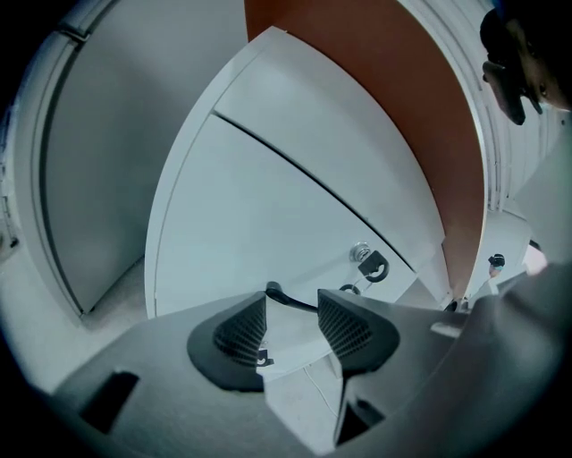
1. How far does the camera sit from point column 333, row 267?
A. 17.6 cm
B. 11.8 cm
B.
2. distance from camera to point column 193, row 294?
A. 19.1 cm
B. 10.5 cm
C. 5.8 cm
D. 34.5 cm
B.
3. How far is point column 274, row 284 from me, looking through this camera?
A. 11.0 cm
B. 16.3 cm
A.
